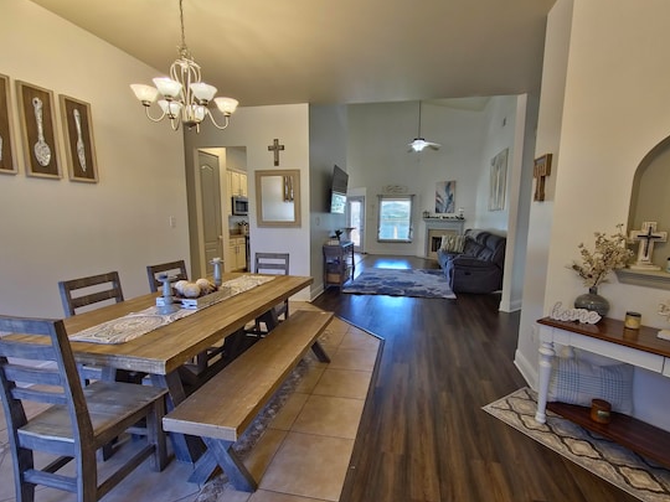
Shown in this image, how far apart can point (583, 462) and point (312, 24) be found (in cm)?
339

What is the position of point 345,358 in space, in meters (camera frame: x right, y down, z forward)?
(0.10, 0.96, 2.84)

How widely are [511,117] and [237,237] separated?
5.64 m

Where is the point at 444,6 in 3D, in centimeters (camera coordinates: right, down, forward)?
(78, -170, 232)

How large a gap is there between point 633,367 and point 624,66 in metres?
1.72

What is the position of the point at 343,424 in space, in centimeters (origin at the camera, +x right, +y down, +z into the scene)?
(5, 106, 194)

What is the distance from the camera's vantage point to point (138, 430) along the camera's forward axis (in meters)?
1.61

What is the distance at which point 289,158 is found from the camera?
4685 millimetres

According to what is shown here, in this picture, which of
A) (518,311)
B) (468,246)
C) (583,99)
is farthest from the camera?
(468,246)

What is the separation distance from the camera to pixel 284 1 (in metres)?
2.37

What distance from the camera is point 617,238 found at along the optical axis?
5.82ft

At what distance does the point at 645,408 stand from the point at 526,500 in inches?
40.0

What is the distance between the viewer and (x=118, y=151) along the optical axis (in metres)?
3.13

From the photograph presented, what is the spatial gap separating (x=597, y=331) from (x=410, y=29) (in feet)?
8.25

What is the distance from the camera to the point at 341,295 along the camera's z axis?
202 inches

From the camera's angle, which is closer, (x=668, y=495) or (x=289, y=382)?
(x=668, y=495)

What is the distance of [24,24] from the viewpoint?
244 centimetres

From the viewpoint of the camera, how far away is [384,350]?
304cm

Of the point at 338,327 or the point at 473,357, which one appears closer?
the point at 473,357

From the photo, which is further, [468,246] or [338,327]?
[468,246]

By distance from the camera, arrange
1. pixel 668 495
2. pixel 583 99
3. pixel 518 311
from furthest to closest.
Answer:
pixel 518 311, pixel 583 99, pixel 668 495

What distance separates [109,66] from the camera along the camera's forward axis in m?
3.07

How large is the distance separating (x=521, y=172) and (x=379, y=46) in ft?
7.98
